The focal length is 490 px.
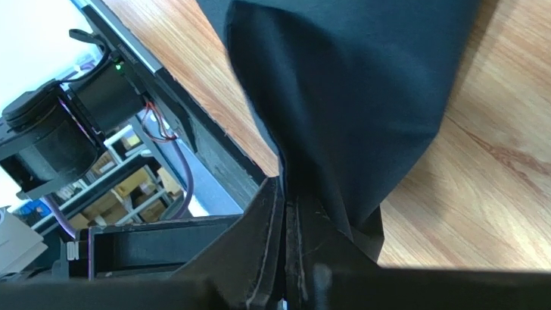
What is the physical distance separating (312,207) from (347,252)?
29 mm

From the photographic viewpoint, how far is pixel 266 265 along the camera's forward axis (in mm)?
82

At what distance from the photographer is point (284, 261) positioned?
3.39 inches

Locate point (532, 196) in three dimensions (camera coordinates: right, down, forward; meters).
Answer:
(0.065, 0.010, 0.122)

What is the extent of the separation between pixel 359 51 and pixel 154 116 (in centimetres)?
45.4

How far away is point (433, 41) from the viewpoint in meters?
0.105

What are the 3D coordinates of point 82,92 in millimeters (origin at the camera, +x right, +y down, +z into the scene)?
(-188, -62, 476)

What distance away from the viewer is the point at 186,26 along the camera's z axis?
0.914ft

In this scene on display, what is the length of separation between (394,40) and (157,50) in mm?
313

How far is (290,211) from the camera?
113mm

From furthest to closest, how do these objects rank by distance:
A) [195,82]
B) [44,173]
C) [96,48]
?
[96,48]
[44,173]
[195,82]

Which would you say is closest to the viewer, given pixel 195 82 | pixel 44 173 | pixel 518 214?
pixel 518 214

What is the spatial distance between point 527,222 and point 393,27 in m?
0.066

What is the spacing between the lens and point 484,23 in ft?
0.321

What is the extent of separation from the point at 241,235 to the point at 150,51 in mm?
347

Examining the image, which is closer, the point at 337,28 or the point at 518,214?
the point at 337,28

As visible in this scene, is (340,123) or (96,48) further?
(96,48)

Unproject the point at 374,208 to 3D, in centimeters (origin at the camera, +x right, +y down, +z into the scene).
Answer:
(3.2, 1.7, 15.7)

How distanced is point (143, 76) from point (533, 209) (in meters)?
0.412

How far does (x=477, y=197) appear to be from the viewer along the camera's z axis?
0.142 metres

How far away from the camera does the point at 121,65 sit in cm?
48.8

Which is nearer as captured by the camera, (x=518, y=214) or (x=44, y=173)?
(x=518, y=214)

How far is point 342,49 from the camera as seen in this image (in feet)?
0.377
